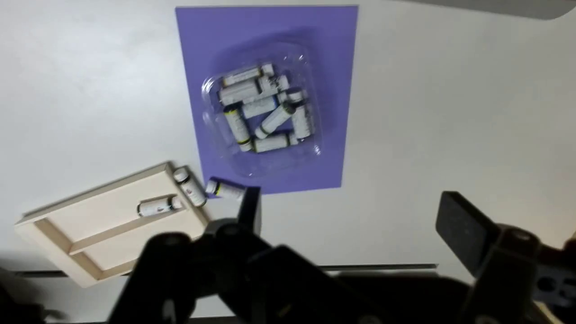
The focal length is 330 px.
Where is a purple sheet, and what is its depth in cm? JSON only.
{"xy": [335, 148], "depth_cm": 60.2}
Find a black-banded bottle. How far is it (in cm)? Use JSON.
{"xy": [157, 206], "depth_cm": 58.4}
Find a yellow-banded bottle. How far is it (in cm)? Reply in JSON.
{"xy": [225, 190], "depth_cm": 58.9}
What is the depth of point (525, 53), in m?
0.56
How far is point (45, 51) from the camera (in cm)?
44.8
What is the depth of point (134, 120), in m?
0.52
